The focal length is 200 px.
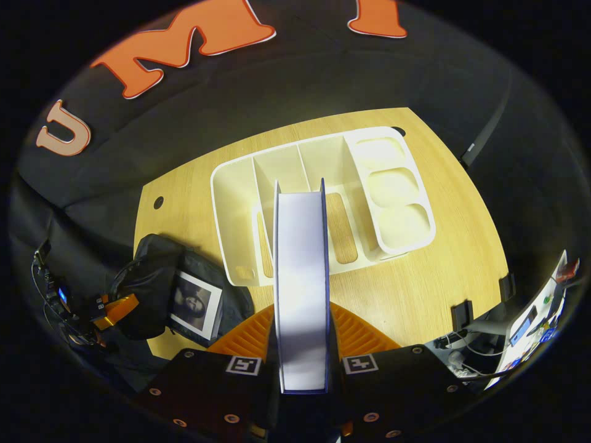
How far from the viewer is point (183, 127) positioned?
0.422 meters

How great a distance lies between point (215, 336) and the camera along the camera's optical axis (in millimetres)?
343

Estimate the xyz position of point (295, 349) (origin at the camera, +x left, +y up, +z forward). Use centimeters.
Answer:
(0.0, -8.9, 9.9)

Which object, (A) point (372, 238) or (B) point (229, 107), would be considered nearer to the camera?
(A) point (372, 238)

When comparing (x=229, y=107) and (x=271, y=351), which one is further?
(x=229, y=107)

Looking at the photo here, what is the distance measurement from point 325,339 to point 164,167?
755mm

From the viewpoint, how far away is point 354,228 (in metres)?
0.396

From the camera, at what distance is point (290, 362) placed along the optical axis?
0.313 ft

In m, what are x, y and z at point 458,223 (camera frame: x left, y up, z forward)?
(-0.373, -0.001, 0.340)

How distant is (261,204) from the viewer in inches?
12.16

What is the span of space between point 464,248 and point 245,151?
0.658m

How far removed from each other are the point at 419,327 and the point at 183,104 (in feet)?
2.501

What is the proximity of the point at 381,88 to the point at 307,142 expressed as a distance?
0.340m

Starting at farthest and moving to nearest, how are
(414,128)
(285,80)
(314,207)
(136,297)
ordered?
(414,128), (285,80), (136,297), (314,207)

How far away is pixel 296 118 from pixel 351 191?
1.075ft

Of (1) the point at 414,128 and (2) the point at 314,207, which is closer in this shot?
(2) the point at 314,207

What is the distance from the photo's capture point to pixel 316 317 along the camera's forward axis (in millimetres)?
108

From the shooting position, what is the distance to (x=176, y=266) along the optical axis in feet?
1.282

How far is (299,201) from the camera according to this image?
0.432 feet

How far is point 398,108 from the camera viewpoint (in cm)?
49.4

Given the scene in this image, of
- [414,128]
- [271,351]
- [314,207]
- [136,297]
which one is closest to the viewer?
[271,351]

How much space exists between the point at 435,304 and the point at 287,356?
368 millimetres

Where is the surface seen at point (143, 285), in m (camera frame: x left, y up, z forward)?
(0.303, -0.140, 0.286)
